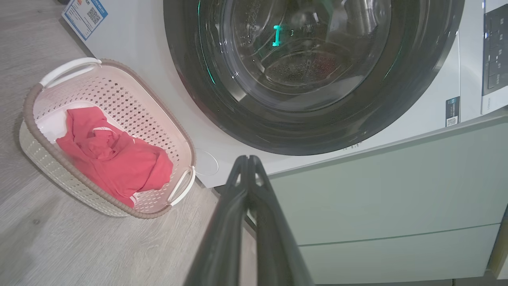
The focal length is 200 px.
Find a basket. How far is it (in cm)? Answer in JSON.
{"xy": [90, 82], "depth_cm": 39.9}
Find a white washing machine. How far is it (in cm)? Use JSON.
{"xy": [300, 82], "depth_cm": 44.8}
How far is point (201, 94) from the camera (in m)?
0.429
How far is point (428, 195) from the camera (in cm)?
54.7
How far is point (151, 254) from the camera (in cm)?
49.7
